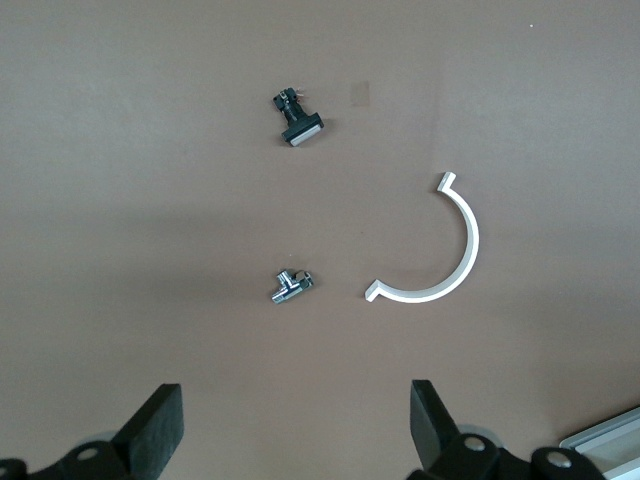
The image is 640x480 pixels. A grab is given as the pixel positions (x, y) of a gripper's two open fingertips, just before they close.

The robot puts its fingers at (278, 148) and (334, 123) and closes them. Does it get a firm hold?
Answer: Yes

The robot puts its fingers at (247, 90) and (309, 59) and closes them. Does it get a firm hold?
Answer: No

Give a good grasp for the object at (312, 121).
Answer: [[268, 133], [329, 102]]

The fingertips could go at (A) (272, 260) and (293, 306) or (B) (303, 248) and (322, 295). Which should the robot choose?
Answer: A

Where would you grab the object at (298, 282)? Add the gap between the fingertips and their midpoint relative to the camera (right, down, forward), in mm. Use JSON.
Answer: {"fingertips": [[280, 262], [299, 298]], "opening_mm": 56, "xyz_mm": [-45, 49, 525]}

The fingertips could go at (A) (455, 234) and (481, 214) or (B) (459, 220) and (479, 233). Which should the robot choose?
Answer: A

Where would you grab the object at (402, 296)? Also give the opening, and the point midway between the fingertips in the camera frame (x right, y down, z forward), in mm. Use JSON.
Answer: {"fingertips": [[450, 263], [469, 275]], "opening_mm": 31, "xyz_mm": [181, 34, 511]}

